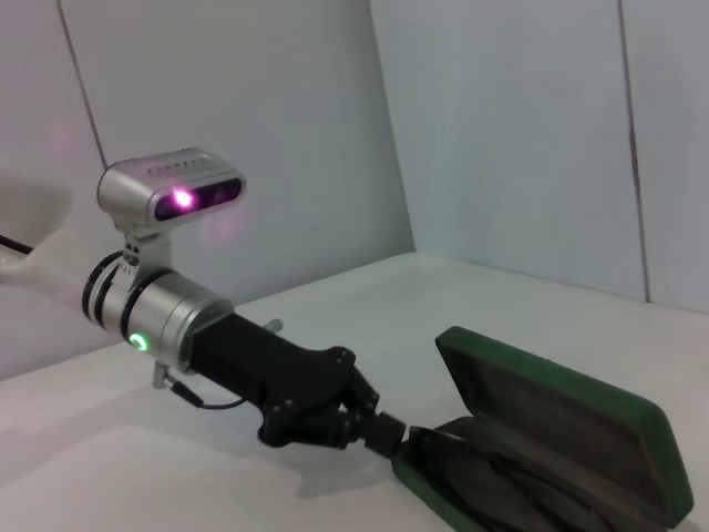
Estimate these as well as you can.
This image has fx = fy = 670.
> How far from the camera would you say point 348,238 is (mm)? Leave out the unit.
935
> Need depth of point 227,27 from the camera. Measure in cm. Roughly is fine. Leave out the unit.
80
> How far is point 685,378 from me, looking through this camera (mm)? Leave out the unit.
466
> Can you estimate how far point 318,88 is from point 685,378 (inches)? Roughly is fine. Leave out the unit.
23
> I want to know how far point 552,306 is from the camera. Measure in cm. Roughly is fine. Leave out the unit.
64
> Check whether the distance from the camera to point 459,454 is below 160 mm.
No.
